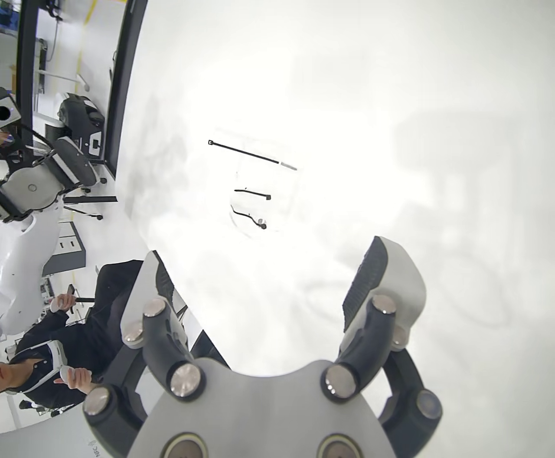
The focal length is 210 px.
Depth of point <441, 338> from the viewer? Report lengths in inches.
roughly 6.3 inches
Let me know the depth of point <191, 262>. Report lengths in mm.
roughly 357 millimeters
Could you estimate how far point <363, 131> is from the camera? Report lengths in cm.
roughly 17.3 centimeters
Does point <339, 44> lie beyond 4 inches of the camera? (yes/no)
yes
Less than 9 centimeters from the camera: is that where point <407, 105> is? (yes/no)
no
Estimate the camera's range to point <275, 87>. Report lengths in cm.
roughly 21.5 centimeters
